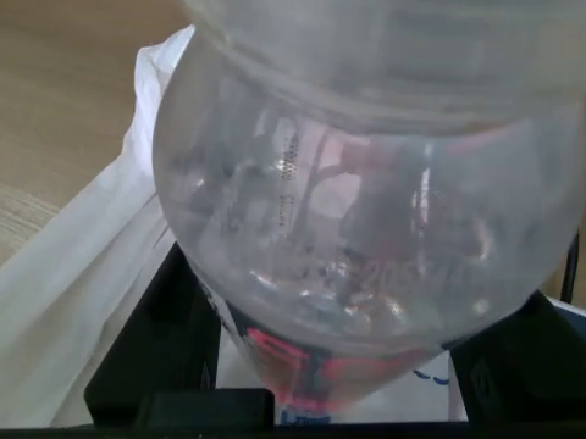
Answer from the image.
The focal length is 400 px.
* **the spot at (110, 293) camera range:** 8.6 inches.
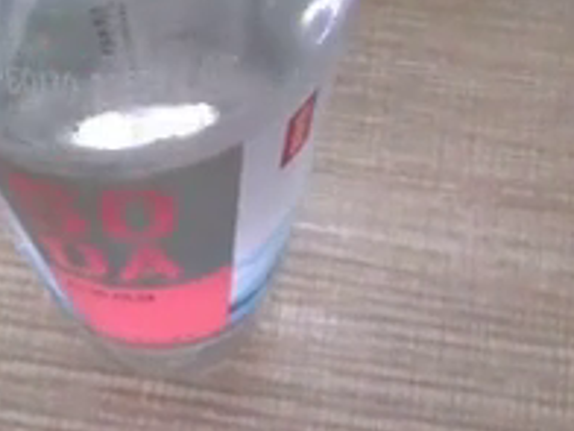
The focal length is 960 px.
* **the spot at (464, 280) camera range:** 9.8 inches.
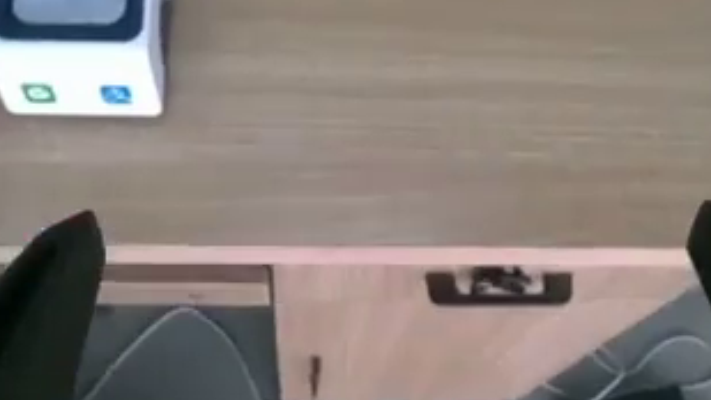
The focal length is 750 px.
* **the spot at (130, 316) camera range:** 45.4 inches.
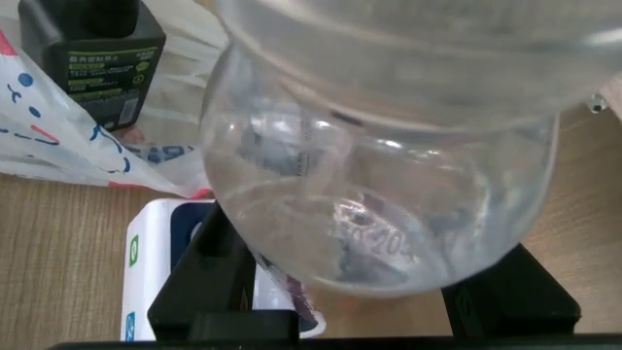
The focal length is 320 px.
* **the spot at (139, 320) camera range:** 6.6 inches.
